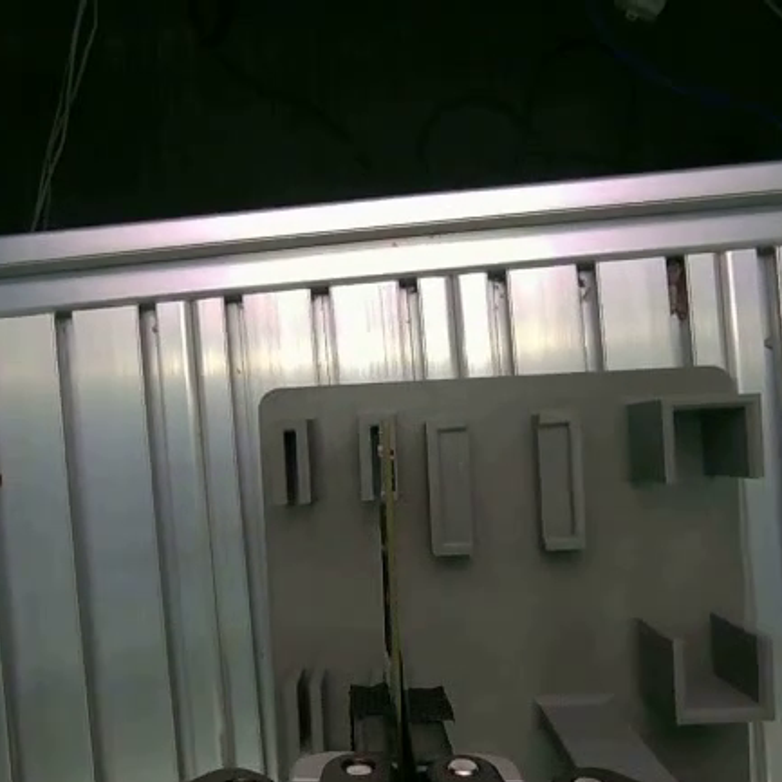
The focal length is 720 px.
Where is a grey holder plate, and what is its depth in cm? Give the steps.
Pixel: (573, 558)
Edges: (272, 607), (743, 591)
Size in pixels = sqrt((743 - 272)**2 + (607 - 591)**2) = 471 px
Physical size ~ 20.6 cm
Distance = focal length * physical size / size in pixels = 720 * 20.6 / 471 = 31.5 cm
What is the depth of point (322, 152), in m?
1.15
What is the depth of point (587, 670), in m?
0.31
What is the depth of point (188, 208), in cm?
116.4
